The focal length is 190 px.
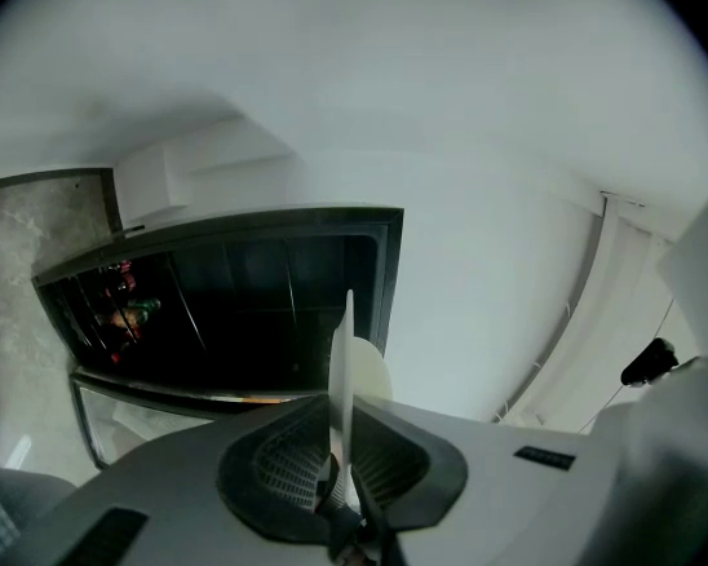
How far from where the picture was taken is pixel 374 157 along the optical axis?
0.550 metres

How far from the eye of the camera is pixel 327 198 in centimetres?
57.9

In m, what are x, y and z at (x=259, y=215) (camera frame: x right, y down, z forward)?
(-0.109, -0.081, 0.207)

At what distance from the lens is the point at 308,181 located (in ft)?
1.795

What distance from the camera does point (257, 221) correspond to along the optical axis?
0.686 ft

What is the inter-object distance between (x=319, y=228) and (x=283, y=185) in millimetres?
417

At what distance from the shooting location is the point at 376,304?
0.285 meters

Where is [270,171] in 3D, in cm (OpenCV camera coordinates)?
(-23.8, -33.4, 50.9)

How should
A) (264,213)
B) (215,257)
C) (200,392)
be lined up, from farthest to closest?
(215,257) → (200,392) → (264,213)

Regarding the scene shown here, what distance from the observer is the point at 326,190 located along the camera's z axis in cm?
56.9

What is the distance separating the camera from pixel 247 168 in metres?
0.491

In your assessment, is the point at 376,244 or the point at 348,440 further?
the point at 376,244

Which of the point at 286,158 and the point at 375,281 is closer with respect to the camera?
the point at 375,281

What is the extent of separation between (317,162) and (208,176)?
33.5 centimetres

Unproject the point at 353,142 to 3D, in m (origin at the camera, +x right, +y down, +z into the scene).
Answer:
(0.003, -0.416, 0.519)

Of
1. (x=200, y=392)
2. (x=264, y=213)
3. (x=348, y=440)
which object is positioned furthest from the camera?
(x=200, y=392)

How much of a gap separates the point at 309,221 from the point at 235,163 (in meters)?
0.480

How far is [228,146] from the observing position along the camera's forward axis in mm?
448

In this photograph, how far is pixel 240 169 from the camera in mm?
488

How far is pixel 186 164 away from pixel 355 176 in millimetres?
530

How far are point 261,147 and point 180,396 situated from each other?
68.3 centimetres

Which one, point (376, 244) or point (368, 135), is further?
point (368, 135)

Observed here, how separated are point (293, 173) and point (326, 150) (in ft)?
0.380
